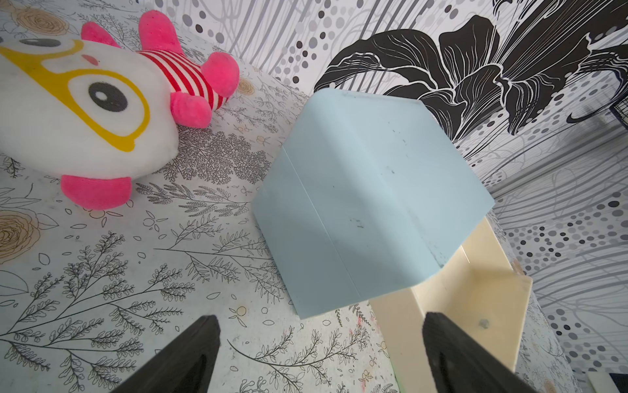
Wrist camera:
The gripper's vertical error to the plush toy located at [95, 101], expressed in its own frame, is 7.4 cm up.
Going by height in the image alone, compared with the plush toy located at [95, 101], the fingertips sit lower.
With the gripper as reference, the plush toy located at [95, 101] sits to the left.
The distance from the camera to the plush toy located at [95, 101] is 15.8 cm.
